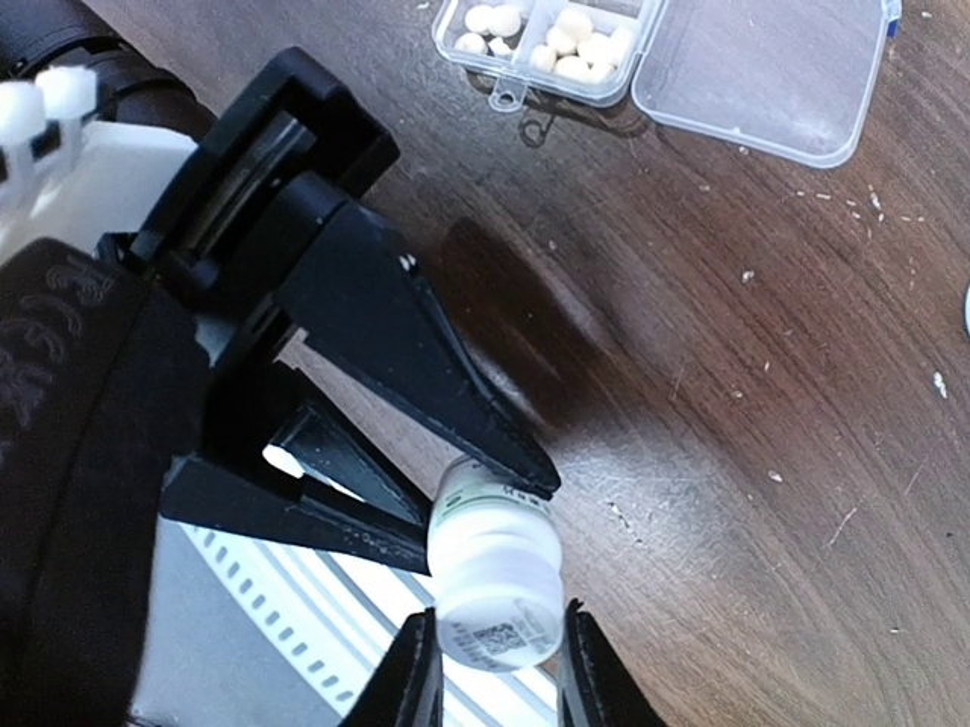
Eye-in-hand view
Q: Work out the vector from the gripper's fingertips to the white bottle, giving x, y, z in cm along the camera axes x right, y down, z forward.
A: (-0.1, -2.0, 0.3)
